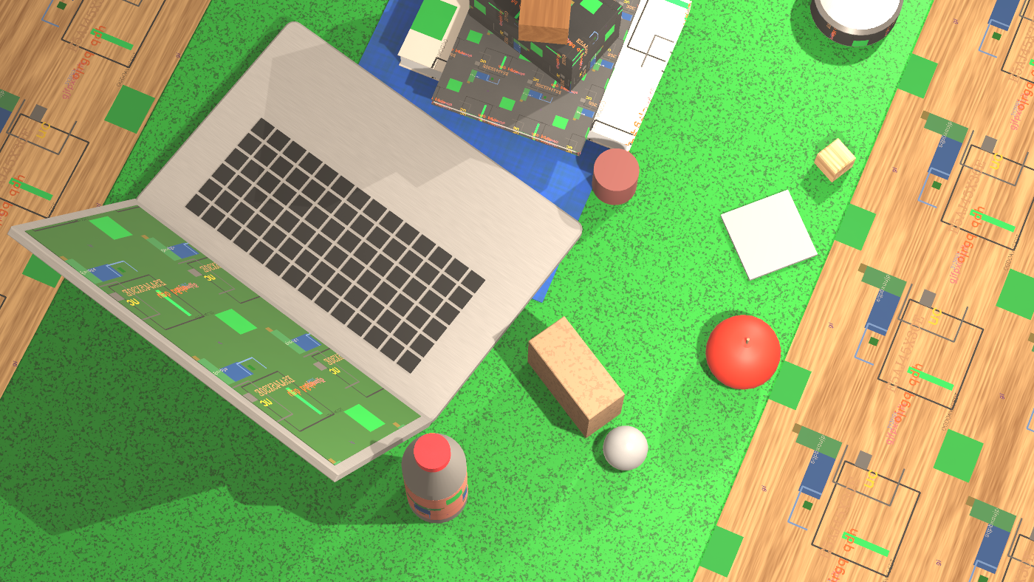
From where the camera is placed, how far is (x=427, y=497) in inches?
70.89

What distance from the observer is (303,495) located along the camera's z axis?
6.260 feet

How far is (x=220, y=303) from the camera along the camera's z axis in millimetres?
1880

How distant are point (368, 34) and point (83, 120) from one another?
2.943 ft

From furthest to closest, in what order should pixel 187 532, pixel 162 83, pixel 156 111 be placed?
pixel 162 83 > pixel 156 111 > pixel 187 532

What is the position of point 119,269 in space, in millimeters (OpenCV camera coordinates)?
(-338, -18, 1823)

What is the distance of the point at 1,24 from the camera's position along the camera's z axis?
2872mm

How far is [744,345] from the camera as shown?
6.199ft

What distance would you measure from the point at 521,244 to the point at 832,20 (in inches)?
14.31

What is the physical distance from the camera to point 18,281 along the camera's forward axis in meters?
2.763

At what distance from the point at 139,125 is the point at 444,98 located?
0.948m

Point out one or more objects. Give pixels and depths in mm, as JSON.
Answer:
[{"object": "box", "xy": [574, 377], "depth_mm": 1872}, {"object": "cylinder", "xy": [615, 176], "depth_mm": 1961}]

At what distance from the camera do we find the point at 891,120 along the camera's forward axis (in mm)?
2841

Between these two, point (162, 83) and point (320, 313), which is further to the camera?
point (162, 83)

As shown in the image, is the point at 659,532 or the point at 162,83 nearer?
the point at 659,532

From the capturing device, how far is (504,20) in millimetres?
1956

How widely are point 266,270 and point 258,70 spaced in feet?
0.651

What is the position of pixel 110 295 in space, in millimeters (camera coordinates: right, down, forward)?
(-335, 3, 1770)
